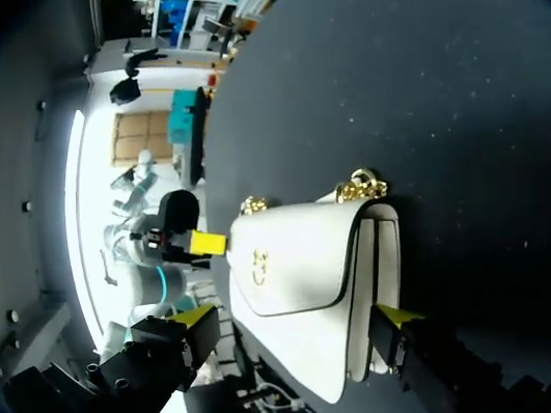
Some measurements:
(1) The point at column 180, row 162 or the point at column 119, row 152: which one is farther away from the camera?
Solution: point at column 119, row 152
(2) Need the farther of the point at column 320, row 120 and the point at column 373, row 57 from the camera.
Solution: point at column 320, row 120
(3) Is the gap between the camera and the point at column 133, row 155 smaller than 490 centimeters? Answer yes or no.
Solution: Yes.
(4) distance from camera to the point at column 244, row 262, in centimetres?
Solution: 21.2
